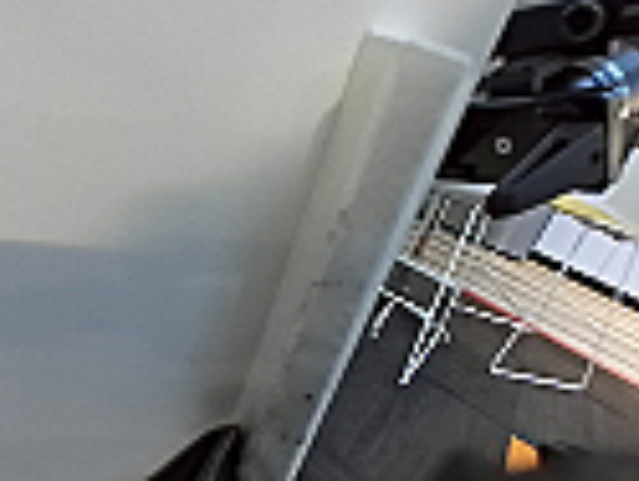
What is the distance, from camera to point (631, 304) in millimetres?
2899

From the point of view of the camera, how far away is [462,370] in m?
2.016

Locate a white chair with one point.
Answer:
(595, 217)

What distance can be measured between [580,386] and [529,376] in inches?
12.42

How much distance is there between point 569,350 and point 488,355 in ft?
2.222

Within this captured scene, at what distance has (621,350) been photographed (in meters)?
2.555

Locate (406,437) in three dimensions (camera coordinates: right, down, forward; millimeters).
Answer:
(293, 667, 1549)

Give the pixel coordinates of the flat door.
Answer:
[109,191]

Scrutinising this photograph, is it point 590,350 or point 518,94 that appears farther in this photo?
point 590,350

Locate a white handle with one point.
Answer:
(370, 217)

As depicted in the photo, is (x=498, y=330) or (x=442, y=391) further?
(x=498, y=330)

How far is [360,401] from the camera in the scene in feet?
5.331

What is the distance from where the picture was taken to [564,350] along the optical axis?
2541 mm

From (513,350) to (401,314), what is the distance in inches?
24.03

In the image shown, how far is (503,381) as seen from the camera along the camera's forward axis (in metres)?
2.055

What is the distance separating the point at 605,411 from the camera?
2.138 meters

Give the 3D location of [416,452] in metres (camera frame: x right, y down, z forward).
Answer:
(0.319, 0.699, 1.506)

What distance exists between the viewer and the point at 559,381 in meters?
2.222

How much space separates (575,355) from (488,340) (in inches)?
22.97

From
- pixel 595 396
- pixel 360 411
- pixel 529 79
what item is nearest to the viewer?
pixel 529 79
